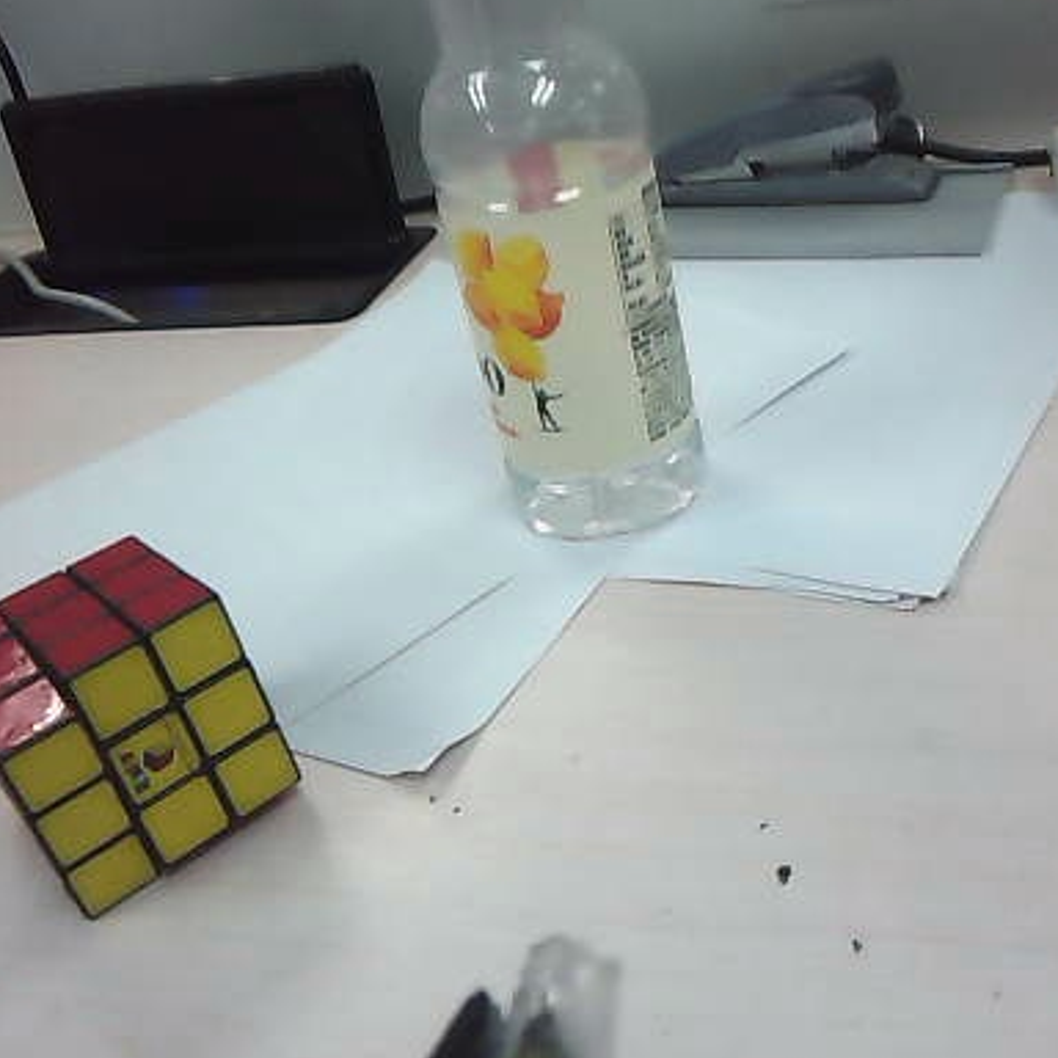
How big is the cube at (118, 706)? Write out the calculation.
True span ~ 7.7 cm
Opposite edges: (40, 580), (206, 847)
Apparent span = sqrt((206 - 40)**2 + (847 - 580)**2) = 314 px
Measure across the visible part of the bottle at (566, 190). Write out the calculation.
True span ~ 5.9 cm
Opposite edges: (439, 211), (651, 176)
Apparent span = sqrt((651 - 439)**2 + (211 - 176)**2) = 215 px
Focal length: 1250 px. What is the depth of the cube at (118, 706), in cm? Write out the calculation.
Depth = focal length * true span / apparent span = 1250 * 7.7 / 314 = 30.7 cm
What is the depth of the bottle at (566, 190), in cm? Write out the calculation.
Depth = focal length * true span / apparent span = 1250 * 5.9 / 215 = 34.3 cm
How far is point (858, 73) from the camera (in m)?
0.570
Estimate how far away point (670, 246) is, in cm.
58.2
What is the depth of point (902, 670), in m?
0.322
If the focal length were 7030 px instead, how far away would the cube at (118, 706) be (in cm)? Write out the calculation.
Depth = focal length * true span / apparent span = 7030 * 7.7 / 314 = 172.4 cm
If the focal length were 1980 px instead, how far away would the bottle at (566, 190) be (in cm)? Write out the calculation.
Depth = focal length * true span / apparent span = 1980 * 5.9 / 215 = 54.3 cm
